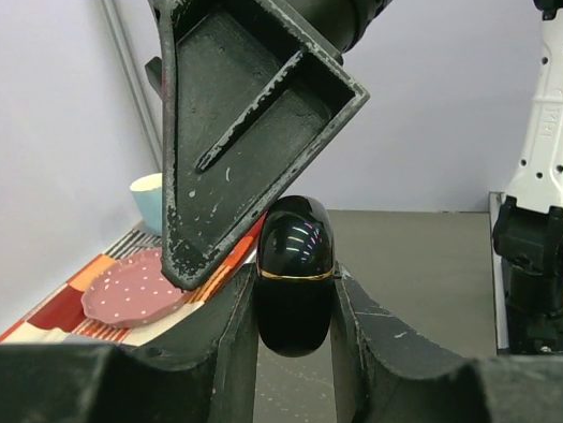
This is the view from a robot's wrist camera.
For this image, determine the depth of the spot at (27, 207). Tell me briefly.
About 729 mm from the camera.
Say the depth of the spot at (406, 83). Tell me briefly.
Maybe 728 mm.
Kindly provide the distance between the spot at (16, 157) and the spot at (406, 83). Answer in a sentence.
That's roughly 678 mm.
Could you estimate how far the spot at (32, 243) is from the camera? Tell me briefly.
Maybe 739 mm.
